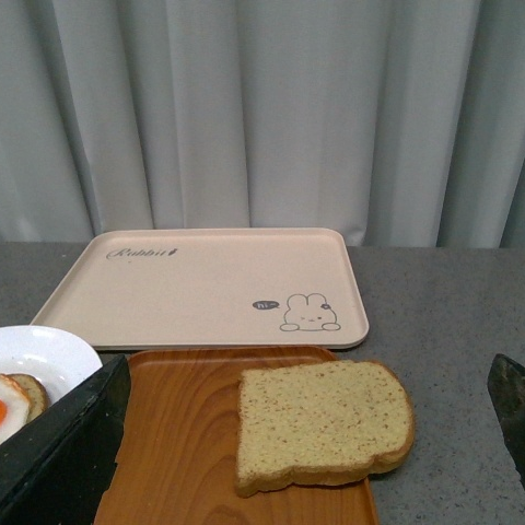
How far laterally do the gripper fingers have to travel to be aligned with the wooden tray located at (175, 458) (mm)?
Left: 81 mm
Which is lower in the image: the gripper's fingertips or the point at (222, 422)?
The point at (222, 422)
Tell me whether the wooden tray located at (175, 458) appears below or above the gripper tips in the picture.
Below
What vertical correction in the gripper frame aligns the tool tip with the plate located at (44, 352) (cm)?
Down: 22.1 cm
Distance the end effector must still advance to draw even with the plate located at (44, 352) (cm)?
25.6 cm
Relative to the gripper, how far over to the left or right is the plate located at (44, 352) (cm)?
Left: 23.0 cm
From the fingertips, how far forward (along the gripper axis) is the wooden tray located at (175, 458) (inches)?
5.9 in
